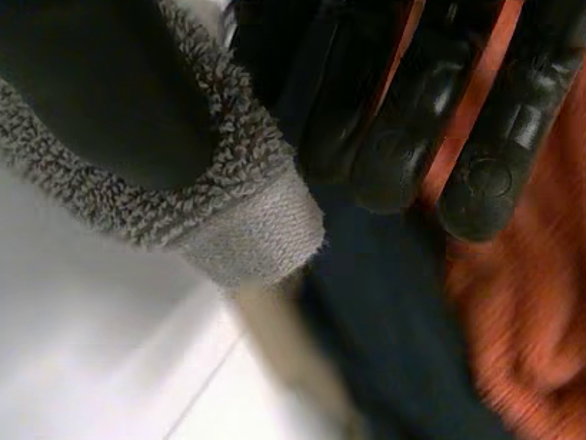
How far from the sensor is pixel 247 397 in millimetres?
233

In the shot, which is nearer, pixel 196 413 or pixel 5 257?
pixel 5 257

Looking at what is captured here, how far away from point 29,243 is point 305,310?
11.2 centimetres

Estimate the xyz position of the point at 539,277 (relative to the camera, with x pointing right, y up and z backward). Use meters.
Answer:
(0.082, -0.019, -0.186)

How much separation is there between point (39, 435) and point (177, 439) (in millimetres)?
52

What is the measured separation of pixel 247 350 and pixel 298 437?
4.7 centimetres

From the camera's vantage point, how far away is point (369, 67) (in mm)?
127

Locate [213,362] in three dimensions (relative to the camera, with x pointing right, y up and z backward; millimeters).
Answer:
(-31, -56, -223)

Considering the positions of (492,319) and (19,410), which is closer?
(19,410)

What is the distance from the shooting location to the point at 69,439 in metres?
0.166

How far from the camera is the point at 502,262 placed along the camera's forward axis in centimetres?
19.4

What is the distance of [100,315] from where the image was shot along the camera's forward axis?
0.189m

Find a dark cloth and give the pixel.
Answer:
(423, 429)

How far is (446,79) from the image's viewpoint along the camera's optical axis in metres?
0.123

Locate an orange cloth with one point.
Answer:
(579, 287)

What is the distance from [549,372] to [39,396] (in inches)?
6.34

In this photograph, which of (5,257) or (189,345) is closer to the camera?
(5,257)

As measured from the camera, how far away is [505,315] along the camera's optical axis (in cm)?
19.3

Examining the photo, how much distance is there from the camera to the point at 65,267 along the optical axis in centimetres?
18.4

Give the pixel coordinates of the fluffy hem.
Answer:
(237, 223)
